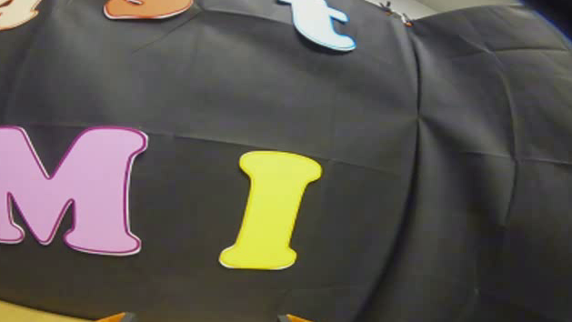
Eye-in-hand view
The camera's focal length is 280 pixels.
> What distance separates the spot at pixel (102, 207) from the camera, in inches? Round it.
I'd estimate 16 in.
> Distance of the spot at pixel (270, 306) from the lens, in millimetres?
I'd say 553 mm.
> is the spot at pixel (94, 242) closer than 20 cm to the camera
No
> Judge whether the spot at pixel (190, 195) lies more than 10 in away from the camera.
Yes
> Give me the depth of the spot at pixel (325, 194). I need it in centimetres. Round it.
I'd say 57 cm.
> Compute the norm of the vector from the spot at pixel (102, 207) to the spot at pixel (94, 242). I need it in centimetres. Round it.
Around 8 cm, point to point.
